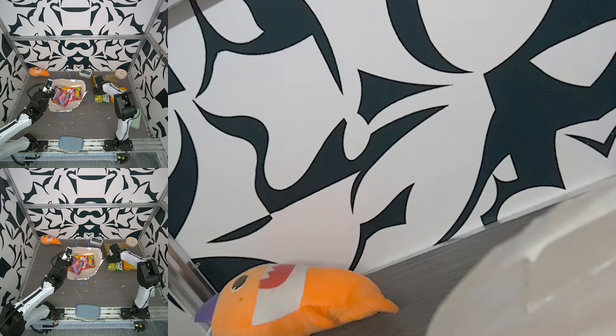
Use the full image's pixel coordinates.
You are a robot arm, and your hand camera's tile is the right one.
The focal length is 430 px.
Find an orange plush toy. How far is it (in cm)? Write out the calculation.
Location: (296, 318)
Endpoints: (211, 332), (364, 275)
Span in pixels = sqrt((364 - 211)**2 + (332 - 275)**2) = 163 px
Real span ~ 18.9 cm
Distance from the camera = focal length * real span / span in pixels = 430 * 18.9 / 163 = 49.9 cm
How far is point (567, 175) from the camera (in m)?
0.58
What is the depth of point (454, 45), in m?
0.51
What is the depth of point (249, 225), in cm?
59.6
